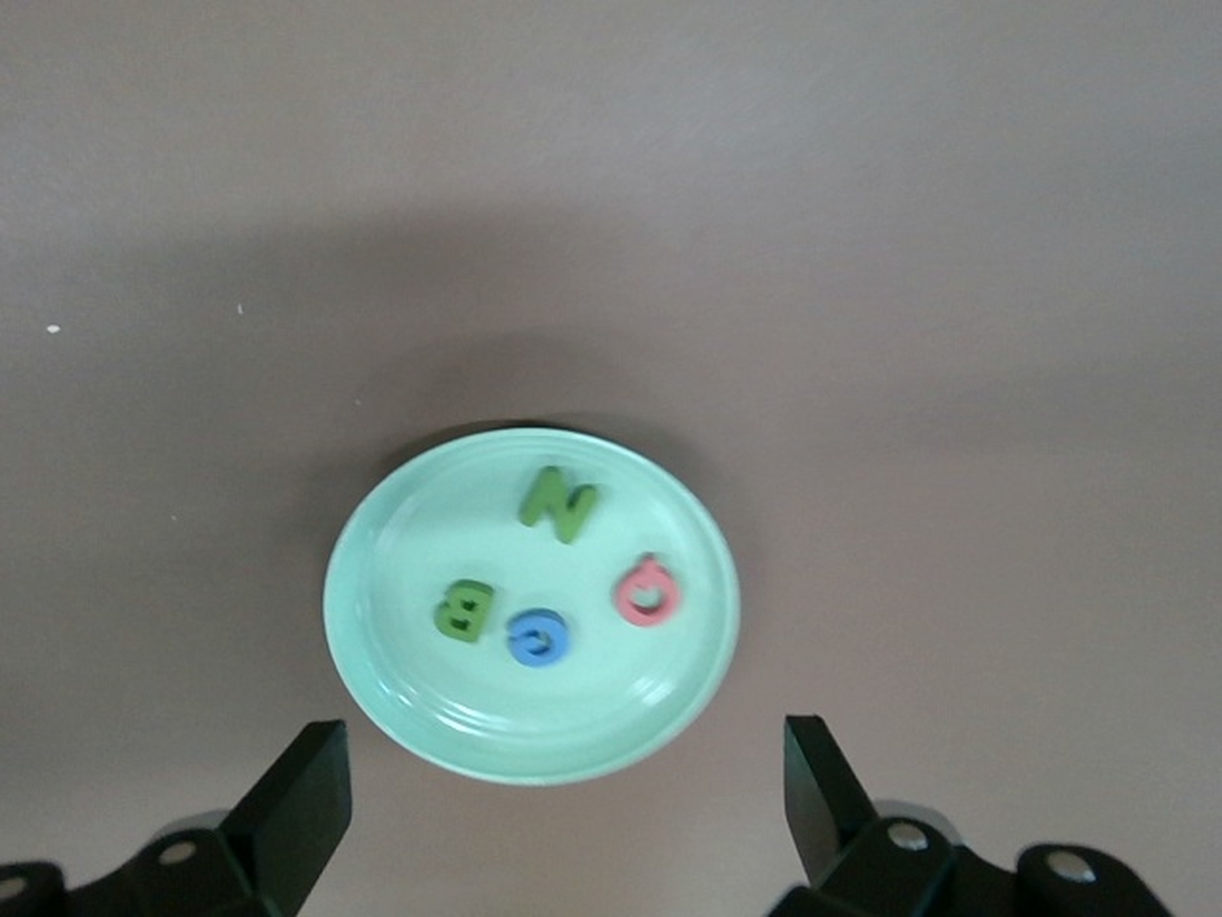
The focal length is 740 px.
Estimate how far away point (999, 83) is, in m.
0.31
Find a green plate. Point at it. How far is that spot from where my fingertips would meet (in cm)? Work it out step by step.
Where the fingertips would meet: at (566, 730), depth ≈ 16.4 cm
Green plate: at (443, 682), depth ≈ 38.8 cm
Ahead = object depth - fingertip depth = 38.8 - 16.4 = 22.4 cm
Right of the fingertips ≈ -7.9 cm
Down from the fingertips ≈ 5.7 cm
Straight-line distance = √(ahead² + right² + down²) = √(22.4² + (-7.9)² + 5.7²) = 24.4 cm
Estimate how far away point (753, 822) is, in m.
0.44
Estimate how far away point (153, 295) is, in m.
0.32
